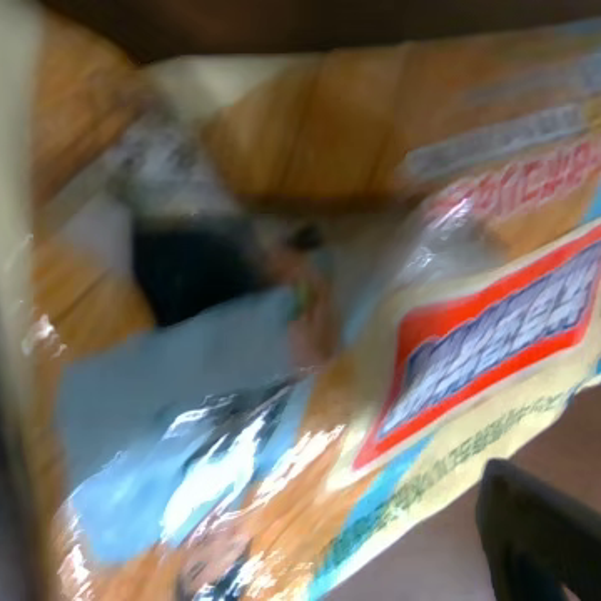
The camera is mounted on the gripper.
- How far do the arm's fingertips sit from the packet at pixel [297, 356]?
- Roughly 35 mm
